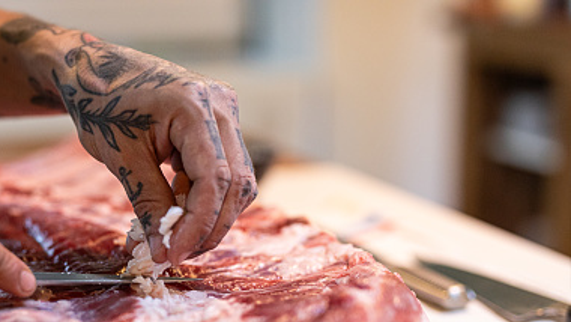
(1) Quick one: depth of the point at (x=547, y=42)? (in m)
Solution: 2.54
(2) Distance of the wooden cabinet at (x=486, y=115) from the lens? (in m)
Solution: 2.96
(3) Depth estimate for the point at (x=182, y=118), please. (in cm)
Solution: 105
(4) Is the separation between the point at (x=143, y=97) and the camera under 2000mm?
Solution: Yes
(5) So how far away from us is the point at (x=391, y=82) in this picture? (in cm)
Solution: 337
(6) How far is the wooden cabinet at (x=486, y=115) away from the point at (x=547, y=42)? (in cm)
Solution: 43
